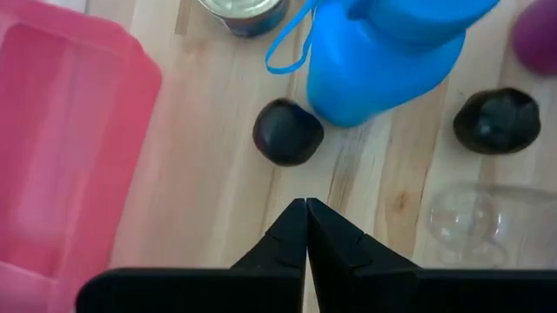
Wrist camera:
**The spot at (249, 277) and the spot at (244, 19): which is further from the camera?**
The spot at (244, 19).

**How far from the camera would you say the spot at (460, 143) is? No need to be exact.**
Approximately 239mm.

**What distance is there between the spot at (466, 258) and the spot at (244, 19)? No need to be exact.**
Approximately 289mm.

